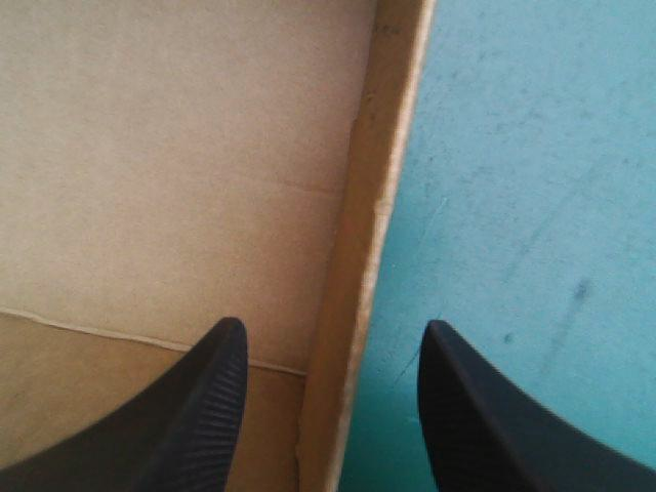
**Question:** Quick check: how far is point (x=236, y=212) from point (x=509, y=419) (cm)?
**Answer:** 15.9 centimetres

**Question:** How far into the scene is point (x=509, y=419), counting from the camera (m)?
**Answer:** 0.078 metres

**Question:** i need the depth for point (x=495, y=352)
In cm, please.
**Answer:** 22.2 centimetres

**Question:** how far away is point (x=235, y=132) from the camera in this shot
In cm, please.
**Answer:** 21.4 centimetres

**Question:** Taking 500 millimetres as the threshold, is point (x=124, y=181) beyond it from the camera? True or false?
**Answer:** false

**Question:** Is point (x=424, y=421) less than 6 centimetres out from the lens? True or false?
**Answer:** false

